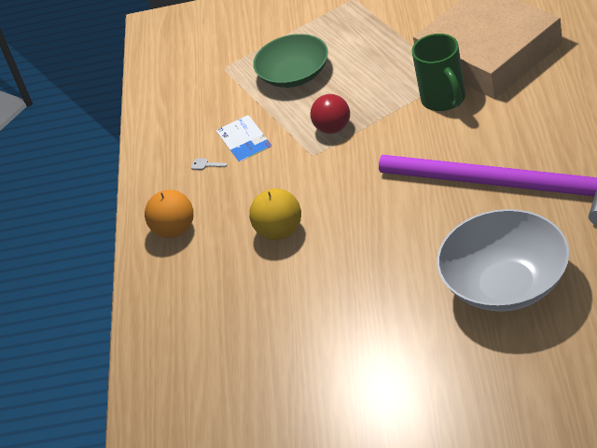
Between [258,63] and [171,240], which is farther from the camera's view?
[258,63]

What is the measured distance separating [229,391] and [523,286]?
0.384 m

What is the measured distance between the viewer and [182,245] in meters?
1.951

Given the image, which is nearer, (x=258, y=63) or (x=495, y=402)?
(x=495, y=402)

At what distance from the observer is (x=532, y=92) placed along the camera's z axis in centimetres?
202.8

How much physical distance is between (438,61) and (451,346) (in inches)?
17.60

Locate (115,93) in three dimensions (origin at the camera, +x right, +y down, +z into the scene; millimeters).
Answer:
(-452, -321, 3541)

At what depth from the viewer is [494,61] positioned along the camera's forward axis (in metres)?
2.018

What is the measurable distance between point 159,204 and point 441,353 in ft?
1.474

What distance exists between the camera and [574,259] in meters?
1.791

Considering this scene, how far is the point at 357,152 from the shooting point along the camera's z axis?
2012 mm

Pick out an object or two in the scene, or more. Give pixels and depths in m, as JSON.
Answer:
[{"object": "key", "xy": [205, 163], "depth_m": 2.056}, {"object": "ball", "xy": [330, 114], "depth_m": 2.010}]

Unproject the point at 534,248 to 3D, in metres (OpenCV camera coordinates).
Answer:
(0.295, 0.031, 1.797)

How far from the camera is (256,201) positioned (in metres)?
1.894

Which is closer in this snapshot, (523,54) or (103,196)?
(523,54)

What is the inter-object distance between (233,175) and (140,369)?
0.353m

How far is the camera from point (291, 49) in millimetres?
2187

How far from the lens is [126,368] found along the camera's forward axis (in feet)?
5.944
